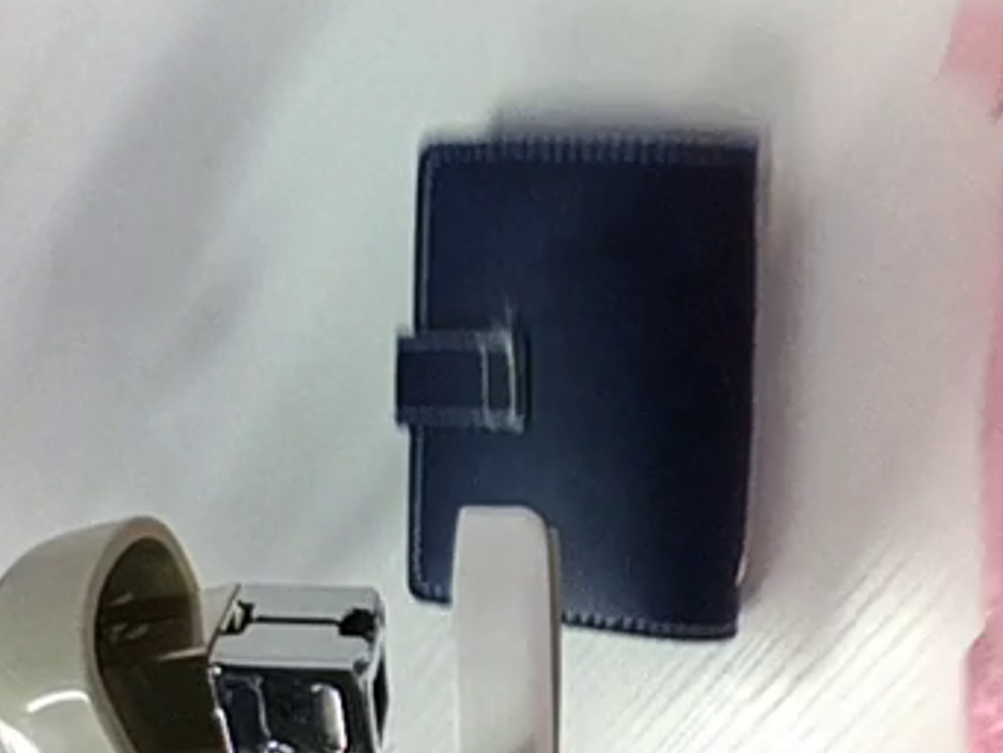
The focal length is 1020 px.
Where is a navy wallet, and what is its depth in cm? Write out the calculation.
Pixel: (572, 383)
Edges: (568, 622), (582, 137)
Span in the image = sqrt((582 - 568)**2 + (622 - 137)**2) = 485 px
Real span ~ 10.3 cm
Distance from the camera = focal length * real span / span in the image = 1020 * 10.3 / 485 = 21.7 cm
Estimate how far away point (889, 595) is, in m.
0.200
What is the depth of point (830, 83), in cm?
20.4
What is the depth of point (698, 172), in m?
0.203
